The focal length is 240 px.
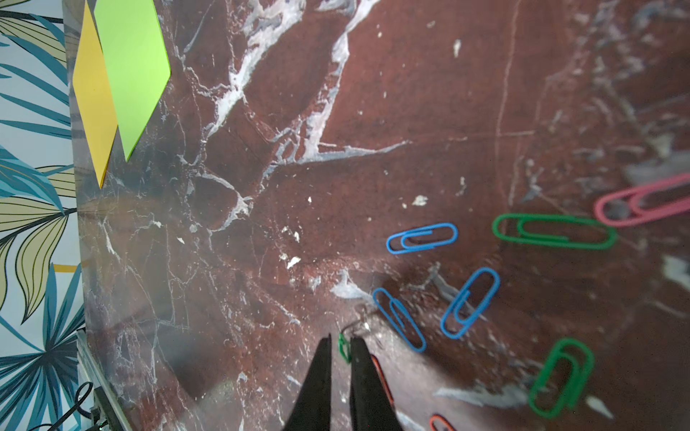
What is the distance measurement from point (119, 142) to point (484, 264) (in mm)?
404

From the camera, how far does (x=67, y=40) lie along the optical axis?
0.446m

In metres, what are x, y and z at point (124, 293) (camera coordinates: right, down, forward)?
(-0.296, 0.105, 0.335)

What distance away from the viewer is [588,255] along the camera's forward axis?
69 mm

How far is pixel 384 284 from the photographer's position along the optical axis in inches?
4.18

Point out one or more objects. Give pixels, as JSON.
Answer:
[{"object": "small green paperclip", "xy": [344, 347]}]

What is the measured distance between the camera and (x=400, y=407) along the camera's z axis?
106 millimetres

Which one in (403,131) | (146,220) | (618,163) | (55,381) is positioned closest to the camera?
(618,163)

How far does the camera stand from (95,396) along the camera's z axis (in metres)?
0.433

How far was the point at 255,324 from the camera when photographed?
6.44 inches

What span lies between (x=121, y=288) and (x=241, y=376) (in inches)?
11.32

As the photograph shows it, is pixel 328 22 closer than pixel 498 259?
No

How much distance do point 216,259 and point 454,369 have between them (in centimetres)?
16.9

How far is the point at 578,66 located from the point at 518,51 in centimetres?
1.6

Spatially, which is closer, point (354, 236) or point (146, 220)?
point (354, 236)

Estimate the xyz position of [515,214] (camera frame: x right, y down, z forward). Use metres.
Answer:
(0.055, 0.001, 0.076)

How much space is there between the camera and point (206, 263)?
0.196 metres

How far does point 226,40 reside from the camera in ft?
0.527
